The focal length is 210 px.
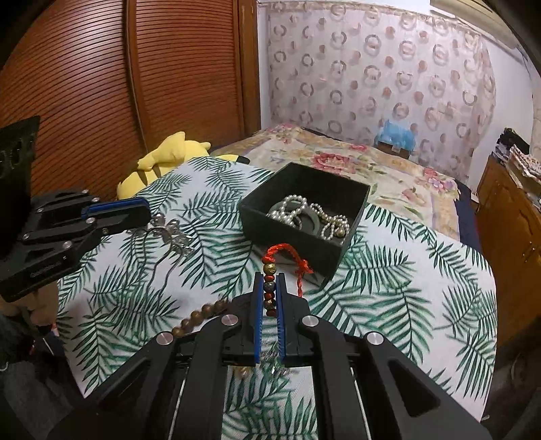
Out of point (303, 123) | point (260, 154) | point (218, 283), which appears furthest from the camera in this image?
point (303, 123)

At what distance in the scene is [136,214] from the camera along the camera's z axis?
0.133 meters

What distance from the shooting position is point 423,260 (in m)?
0.228

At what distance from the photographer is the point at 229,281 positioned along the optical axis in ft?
0.751

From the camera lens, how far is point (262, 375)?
0.153 meters

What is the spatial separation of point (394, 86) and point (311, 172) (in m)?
1.859

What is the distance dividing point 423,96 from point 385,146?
2.133 ft

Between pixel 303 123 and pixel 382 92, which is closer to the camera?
pixel 382 92

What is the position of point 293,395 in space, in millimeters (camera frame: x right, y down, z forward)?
(21, 145, 137)

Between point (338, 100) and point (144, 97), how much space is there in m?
1.702

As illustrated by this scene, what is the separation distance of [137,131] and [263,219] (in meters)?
0.940

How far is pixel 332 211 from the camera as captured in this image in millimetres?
306

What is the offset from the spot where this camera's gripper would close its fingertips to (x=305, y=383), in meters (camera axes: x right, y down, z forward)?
(0.031, 0.101, 0.015)

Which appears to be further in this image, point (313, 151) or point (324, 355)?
point (313, 151)

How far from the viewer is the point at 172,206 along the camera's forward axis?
0.340 m

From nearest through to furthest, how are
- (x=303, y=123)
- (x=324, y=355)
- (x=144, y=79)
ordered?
1. (x=324, y=355)
2. (x=144, y=79)
3. (x=303, y=123)

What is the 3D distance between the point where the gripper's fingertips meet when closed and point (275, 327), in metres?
0.085

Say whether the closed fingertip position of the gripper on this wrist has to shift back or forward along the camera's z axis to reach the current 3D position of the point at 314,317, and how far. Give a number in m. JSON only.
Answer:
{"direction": "back", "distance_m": 0.048}

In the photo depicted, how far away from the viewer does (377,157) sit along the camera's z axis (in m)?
1.110

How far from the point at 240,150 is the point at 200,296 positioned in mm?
983

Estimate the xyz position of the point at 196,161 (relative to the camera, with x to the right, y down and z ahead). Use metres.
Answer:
(-0.175, -0.162, 0.465)

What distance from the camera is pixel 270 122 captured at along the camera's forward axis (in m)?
2.252

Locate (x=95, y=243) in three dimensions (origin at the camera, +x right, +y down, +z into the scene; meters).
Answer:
(-0.120, 0.010, 0.107)

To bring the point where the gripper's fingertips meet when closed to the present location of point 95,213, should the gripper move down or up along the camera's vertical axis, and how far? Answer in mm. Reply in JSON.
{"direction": "up", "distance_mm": 48}

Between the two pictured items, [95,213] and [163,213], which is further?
[163,213]

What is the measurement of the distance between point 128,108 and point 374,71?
1.903 m

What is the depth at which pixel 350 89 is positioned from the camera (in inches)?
60.10
